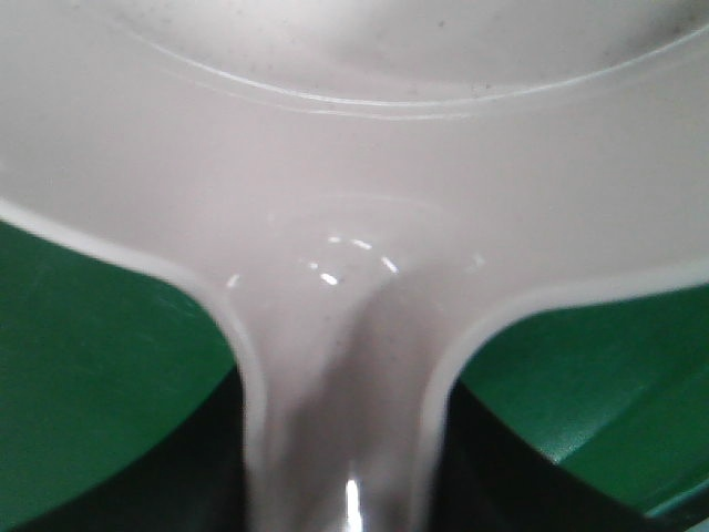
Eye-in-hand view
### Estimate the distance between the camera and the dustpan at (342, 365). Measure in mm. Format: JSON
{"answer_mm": 100}

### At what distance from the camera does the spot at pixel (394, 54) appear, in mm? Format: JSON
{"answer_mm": 112}

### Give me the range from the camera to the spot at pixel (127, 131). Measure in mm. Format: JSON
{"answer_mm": 106}

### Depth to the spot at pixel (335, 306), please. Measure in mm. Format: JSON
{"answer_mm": 104}

